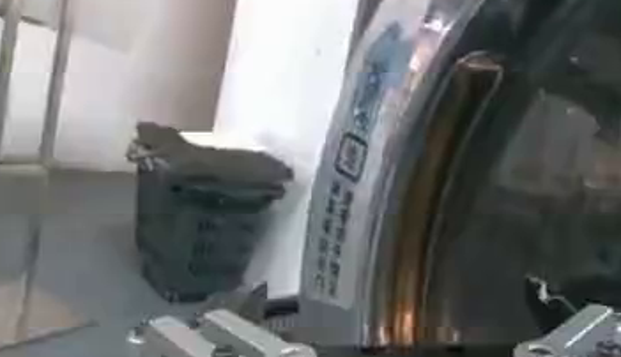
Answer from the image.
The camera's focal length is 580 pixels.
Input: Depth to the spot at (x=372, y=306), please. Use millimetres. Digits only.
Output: 287
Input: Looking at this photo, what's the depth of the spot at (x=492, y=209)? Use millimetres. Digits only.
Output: 310
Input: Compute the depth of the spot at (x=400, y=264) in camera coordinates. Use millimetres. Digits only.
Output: 293
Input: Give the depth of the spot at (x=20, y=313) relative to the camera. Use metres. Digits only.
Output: 1.426
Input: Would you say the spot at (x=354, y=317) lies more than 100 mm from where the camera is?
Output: yes
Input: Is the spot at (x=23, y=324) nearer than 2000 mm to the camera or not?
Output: yes
